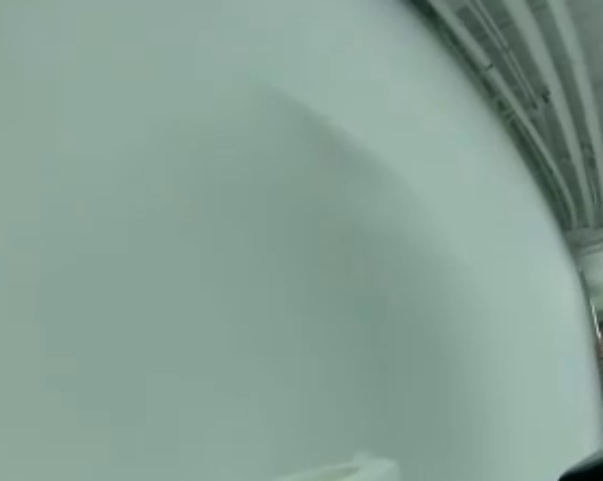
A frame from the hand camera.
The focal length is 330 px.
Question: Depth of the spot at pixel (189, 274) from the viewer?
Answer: The spot at pixel (189, 274) has a depth from the camera of 6.5 in.

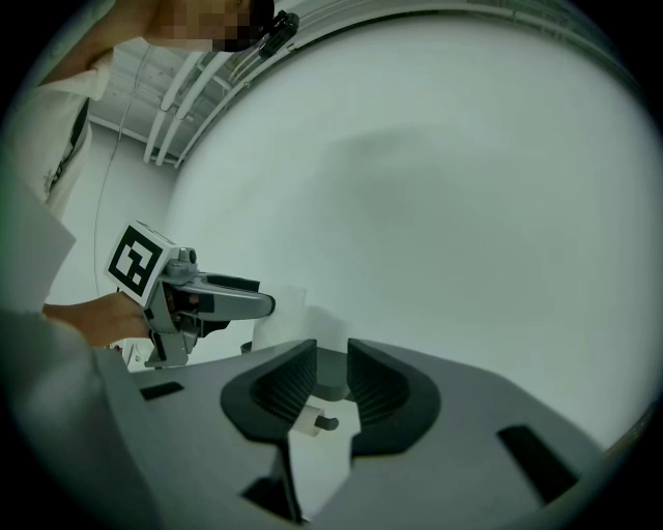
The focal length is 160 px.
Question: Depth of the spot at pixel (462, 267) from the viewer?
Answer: The spot at pixel (462, 267) has a depth from the camera of 6.4 in.

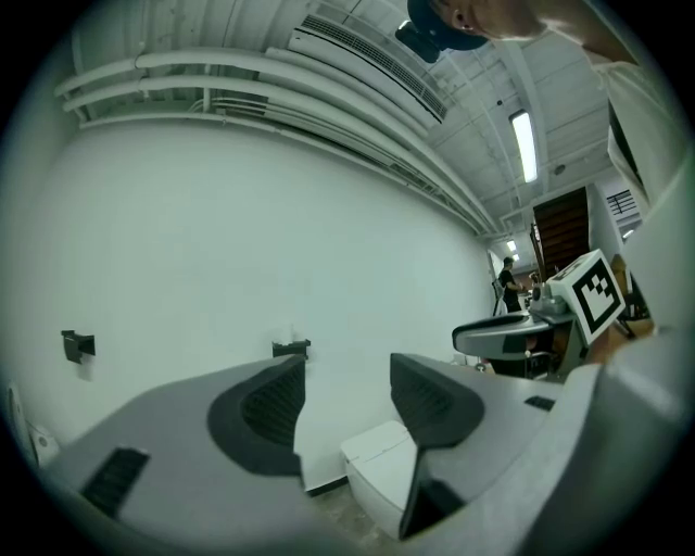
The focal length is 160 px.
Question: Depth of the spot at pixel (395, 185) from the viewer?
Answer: The spot at pixel (395, 185) has a depth from the camera of 61.4 in.

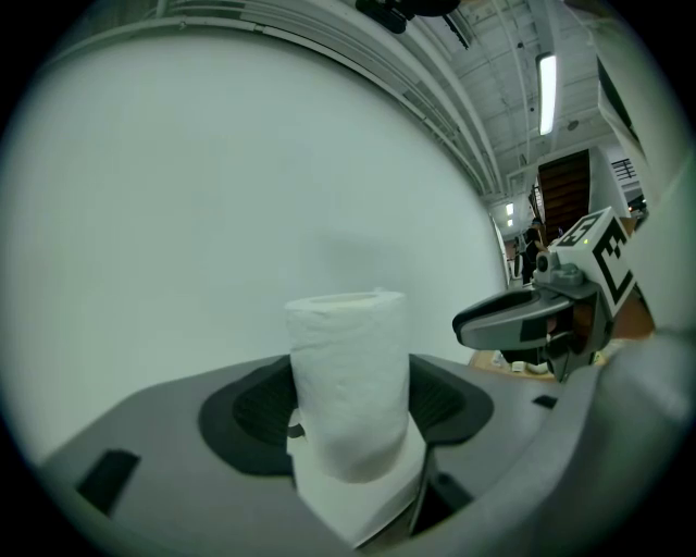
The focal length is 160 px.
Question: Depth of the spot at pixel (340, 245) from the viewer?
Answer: The spot at pixel (340, 245) has a depth from the camera of 14.4 in.

